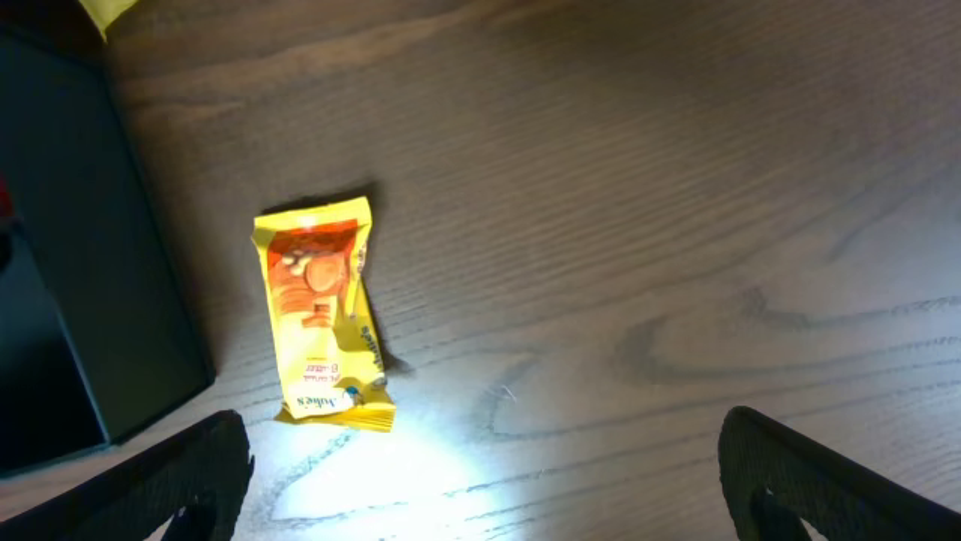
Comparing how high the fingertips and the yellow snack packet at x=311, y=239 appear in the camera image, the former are lower.
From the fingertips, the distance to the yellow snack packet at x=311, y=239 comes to 7.2 inches.
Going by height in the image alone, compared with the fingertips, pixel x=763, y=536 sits lower.
